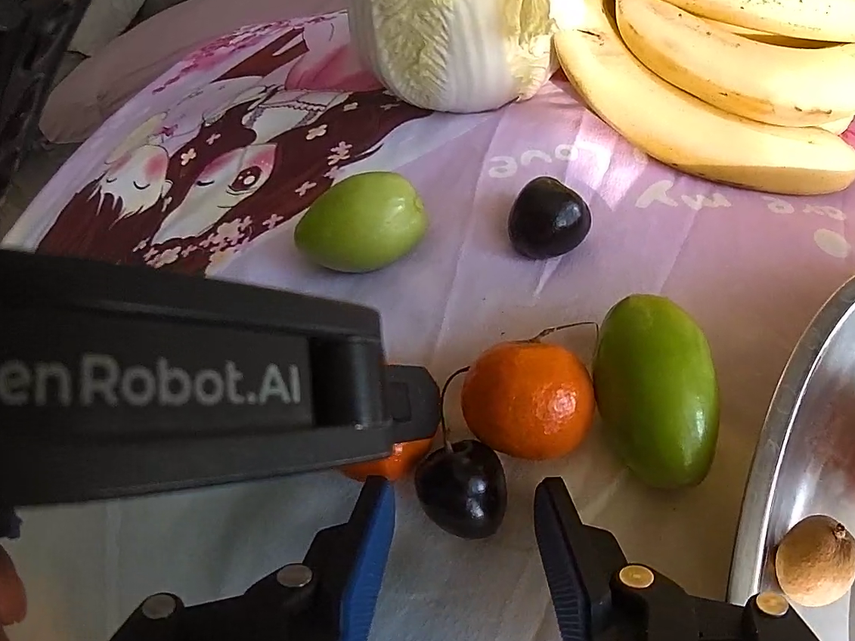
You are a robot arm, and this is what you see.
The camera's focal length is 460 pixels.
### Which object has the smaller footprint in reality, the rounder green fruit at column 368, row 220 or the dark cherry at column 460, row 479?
dark cherry

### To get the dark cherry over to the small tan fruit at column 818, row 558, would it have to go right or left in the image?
right

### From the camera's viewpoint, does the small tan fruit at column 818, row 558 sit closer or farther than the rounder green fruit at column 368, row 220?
closer

